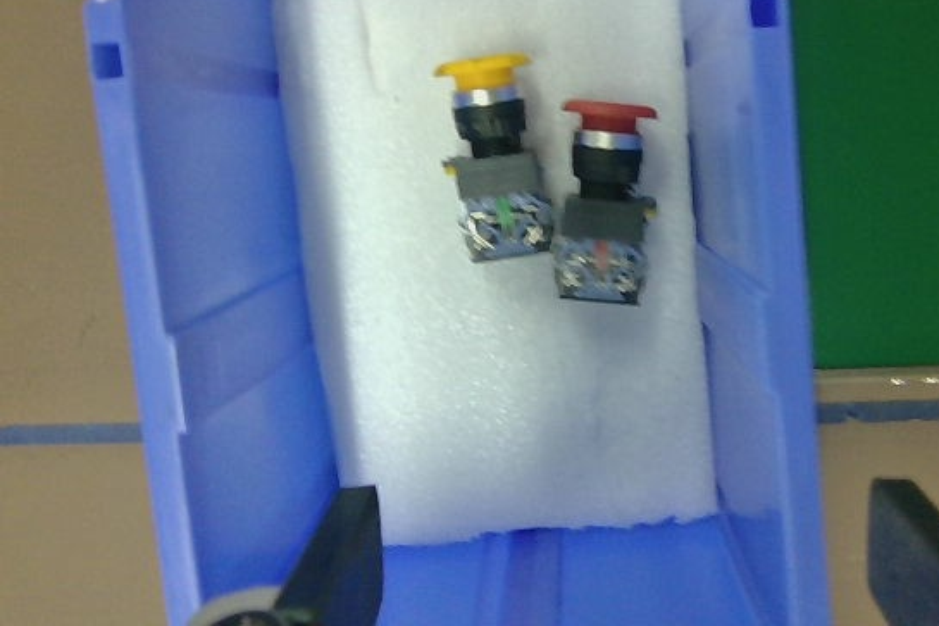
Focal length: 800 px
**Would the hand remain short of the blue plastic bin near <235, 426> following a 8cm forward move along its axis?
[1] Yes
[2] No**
1

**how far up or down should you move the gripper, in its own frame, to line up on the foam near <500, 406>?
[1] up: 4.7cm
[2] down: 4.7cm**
2

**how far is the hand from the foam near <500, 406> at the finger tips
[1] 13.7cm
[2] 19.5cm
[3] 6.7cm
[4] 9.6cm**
2

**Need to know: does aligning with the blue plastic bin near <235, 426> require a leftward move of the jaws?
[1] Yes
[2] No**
1

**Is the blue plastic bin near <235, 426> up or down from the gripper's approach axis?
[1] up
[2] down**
2

